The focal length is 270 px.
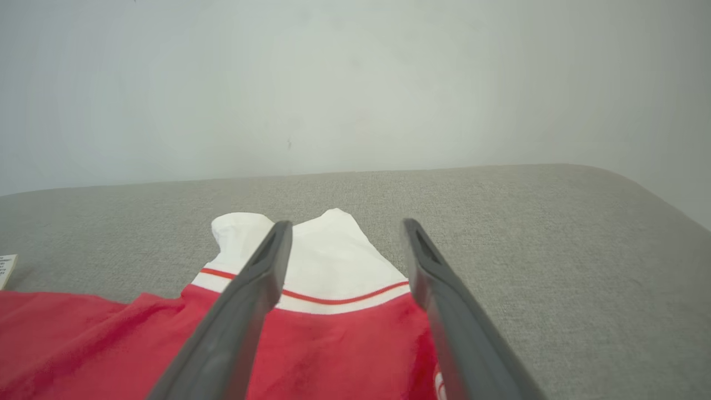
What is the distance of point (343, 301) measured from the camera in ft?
0.58

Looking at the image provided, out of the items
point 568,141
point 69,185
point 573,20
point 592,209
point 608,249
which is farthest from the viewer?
point 69,185

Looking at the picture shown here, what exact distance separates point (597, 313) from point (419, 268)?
0.546 ft

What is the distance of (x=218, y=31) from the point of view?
40.9 centimetres

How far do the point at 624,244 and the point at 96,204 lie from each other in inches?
22.76

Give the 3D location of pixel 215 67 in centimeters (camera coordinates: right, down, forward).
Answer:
(-23.5, -25.4, 43.8)

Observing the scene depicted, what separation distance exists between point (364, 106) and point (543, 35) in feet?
0.96

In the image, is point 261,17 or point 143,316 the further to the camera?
point 261,17

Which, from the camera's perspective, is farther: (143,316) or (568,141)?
(568,141)

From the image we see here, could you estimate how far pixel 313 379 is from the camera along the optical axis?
13.7cm

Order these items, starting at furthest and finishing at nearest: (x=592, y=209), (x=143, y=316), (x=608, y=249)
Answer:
(x=592, y=209)
(x=608, y=249)
(x=143, y=316)

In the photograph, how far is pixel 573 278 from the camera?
194 millimetres

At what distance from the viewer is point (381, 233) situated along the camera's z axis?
24.5cm

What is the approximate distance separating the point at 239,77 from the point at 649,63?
672 millimetres

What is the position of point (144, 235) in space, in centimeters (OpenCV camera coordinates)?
(-21.3, 1.4, 26.4)

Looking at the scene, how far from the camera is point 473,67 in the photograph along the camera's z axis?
1.403 feet

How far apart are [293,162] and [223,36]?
22.4 centimetres

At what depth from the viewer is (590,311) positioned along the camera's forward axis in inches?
6.78

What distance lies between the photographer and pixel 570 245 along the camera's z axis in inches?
8.75

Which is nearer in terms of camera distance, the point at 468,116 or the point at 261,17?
the point at 261,17

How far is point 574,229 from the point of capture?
0.785 feet

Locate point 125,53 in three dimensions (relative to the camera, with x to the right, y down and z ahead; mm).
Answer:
(-385, -278, 427)

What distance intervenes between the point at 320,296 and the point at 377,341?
0.05 meters
